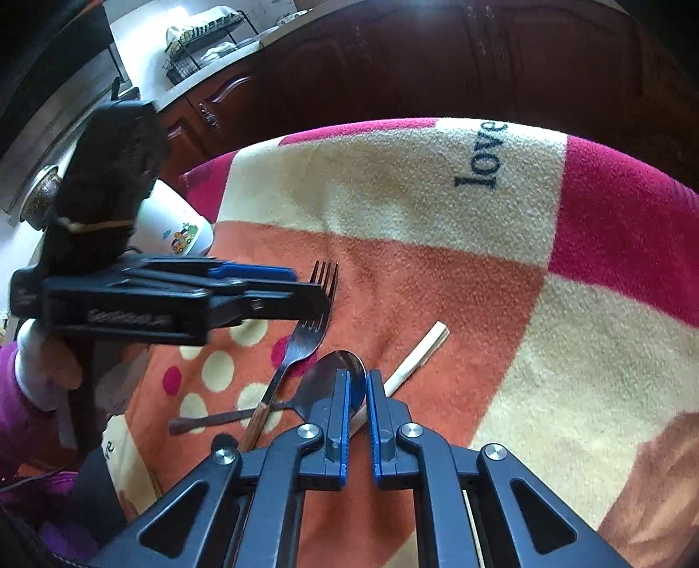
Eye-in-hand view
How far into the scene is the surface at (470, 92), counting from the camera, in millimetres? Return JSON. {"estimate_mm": 530}
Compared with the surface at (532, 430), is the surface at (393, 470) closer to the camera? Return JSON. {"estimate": true}
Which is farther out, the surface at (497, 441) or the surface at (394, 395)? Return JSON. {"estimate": "surface at (394, 395)"}
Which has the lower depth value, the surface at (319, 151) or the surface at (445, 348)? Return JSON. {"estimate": "surface at (445, 348)"}
